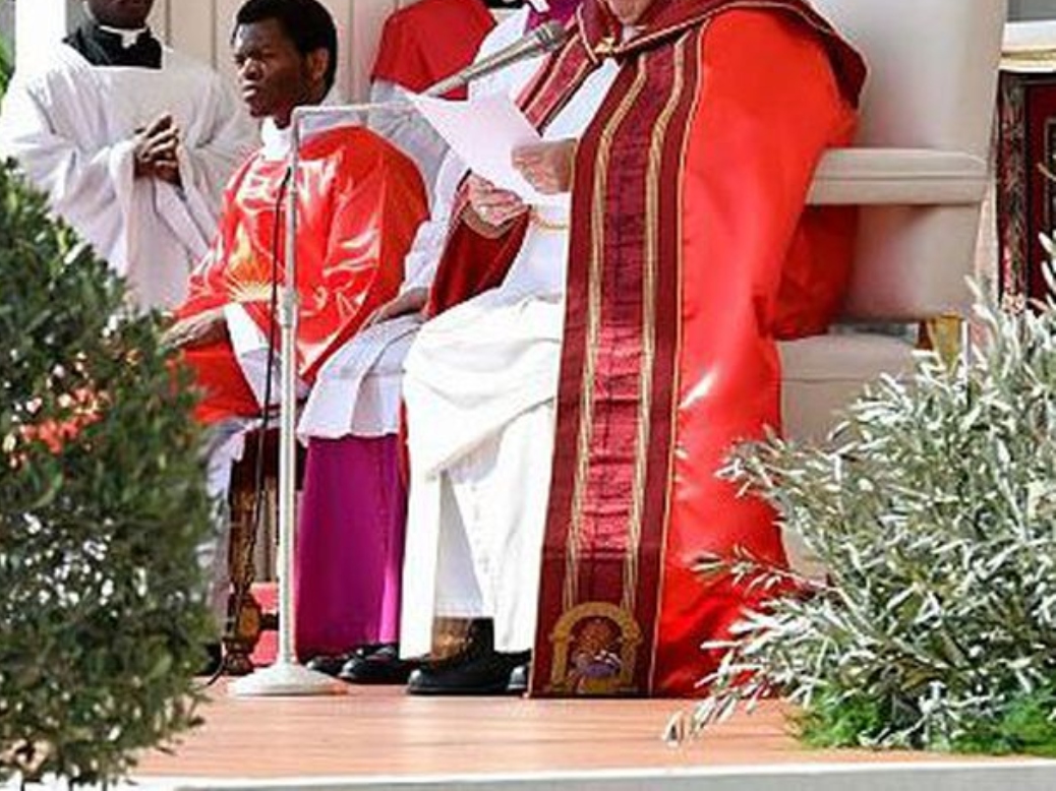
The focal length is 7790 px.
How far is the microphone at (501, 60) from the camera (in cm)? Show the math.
Edge pixels: (431, 97), (564, 25)
Physical size across the view ≈ 26.3 cm
Size in pixels = √((564 − 431)² + (97 − 25)²) = 151 px
Distance from the camera = focal length × physical size ÷ size in pixels = 7790 × 26.3 ÷ 151 = 1356.8 cm
